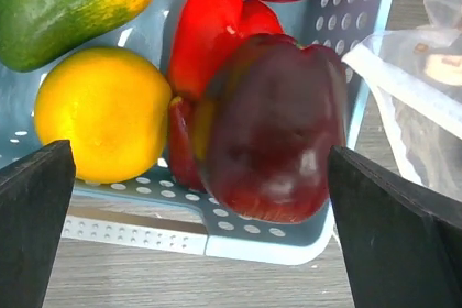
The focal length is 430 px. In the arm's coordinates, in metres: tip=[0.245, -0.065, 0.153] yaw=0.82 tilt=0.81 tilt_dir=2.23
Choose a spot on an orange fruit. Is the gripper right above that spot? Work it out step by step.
Orange fruit: pixel (103, 98)
Going straight down, the gripper lands at: (171, 119)
Gap right in the picture ≈ -0.036 m
Gap up in the picture ≈ 0.013 m
Picture right, in the arm's axes = (cos(yaw), sin(yaw)) = (cos(0.82), sin(0.82)) = (0.682, 0.731)
Picture up, in the arm's axes = (-sin(yaw), cos(yaw)) = (-0.731, 0.682)
Move = gap right × picture right + gap up × picture up = -0.036 × (0.682, 0.731) + 0.013 × (-0.731, 0.682) = (-0.034, -0.017) m
Target = tip + move = (0.245, -0.065) + (-0.034, -0.017) = (0.211, -0.082) m
Distance to move = √((-0.034)² + (-0.017)²) = 0.038 m
Lined up (within 0.02 m)? 0.038 ≥ 0.02, so no
